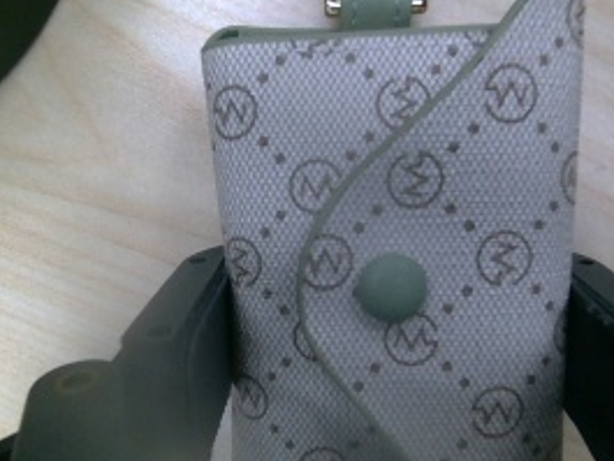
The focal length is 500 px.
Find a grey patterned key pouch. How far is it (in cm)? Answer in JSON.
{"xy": [397, 130], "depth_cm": 6.6}
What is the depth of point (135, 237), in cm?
10.5
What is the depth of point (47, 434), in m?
0.056
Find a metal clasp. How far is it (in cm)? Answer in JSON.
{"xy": [420, 5], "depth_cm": 8.8}
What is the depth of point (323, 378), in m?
0.072
